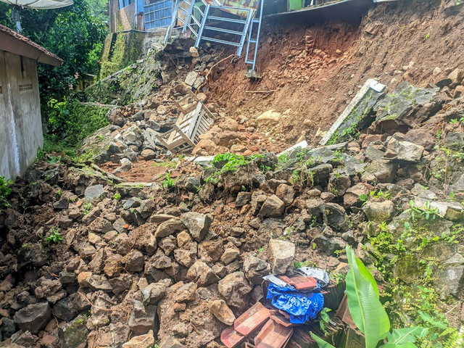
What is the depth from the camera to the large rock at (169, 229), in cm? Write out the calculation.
Edge pixels: (154, 234), (183, 223)
Physical size parallel to the image plane ≈ 39.6 cm
Size in the image = √((183 − 154)² + (234 − 223)²) = 31 px
Focal length ≈ 310 px
Distance = focal length × physical size ÷ size in the image = 310 × 39.6 ÷ 31 = 396.0 cm
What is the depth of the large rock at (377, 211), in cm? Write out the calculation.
Edge pixels: (362, 210), (395, 208)
Physical size parallel to the image plane ≈ 38.3 cm
Size in the image = √((395 − 362)² + (210 − 208)²) = 33 px
Distance = focal length × physical size ÷ size in the image = 310 × 38.3 ÷ 33 = 359.8 cm
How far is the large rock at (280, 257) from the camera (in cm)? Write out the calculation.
Edge pixels: (280, 239), (280, 275)
Physical size parallel to the image plane ≈ 38.8 cm
Size in the image = 275 − 239 = 36 px
Distance = focal length × physical size ÷ size in the image = 310 × 38.8 ÷ 36 = 334.1 cm
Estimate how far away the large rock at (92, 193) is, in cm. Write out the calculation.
Edge pixels: (84, 193), (103, 193)
Physical size parallel to the image plane ≈ 32.9 cm
Size in the image = 103 − 84 = 19 px
Distance = focal length × physical size ÷ size in the image = 310 × 32.9 ÷ 19 = 536.8 cm
